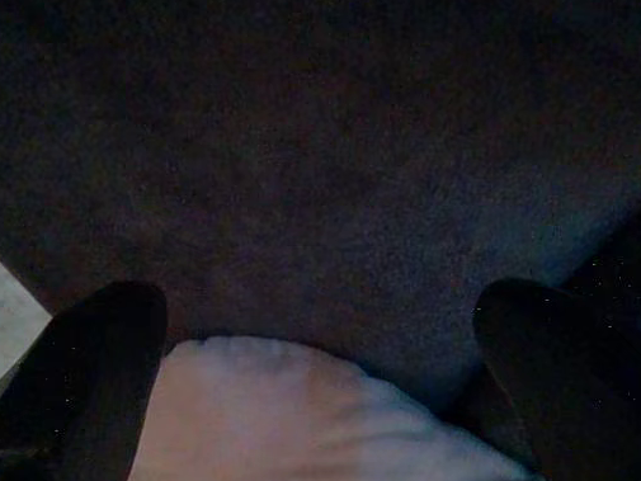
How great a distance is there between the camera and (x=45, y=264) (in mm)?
201

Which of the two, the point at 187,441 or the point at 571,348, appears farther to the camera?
the point at 187,441

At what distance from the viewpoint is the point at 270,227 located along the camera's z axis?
164 millimetres

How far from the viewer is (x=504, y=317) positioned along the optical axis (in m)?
0.094

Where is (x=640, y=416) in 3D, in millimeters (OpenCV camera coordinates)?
(39, 21, 62)

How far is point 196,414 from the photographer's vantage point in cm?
18.5

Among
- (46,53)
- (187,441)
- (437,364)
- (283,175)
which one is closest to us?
(46,53)

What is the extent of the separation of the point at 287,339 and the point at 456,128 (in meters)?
0.122

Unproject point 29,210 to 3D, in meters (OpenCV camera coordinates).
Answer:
(-0.101, -0.011, 0.172)

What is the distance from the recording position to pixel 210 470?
18.1 cm

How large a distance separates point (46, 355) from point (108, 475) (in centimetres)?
1.9

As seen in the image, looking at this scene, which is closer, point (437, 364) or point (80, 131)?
point (80, 131)

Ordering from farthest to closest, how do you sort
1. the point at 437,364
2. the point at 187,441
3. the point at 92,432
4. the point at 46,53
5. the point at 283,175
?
the point at 437,364 > the point at 187,441 > the point at 283,175 > the point at 46,53 > the point at 92,432

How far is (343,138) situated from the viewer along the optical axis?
13.8cm

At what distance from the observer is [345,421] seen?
18.8cm

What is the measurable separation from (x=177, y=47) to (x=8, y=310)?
504 mm

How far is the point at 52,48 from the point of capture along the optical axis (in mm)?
122

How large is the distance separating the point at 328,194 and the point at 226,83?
44mm

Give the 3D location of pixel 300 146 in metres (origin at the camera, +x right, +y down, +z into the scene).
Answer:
(-0.006, -0.025, 0.140)

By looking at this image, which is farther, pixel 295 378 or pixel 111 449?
pixel 295 378

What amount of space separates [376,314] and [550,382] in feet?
0.395

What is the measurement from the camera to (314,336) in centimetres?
21.8

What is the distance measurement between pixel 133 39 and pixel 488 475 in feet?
0.613
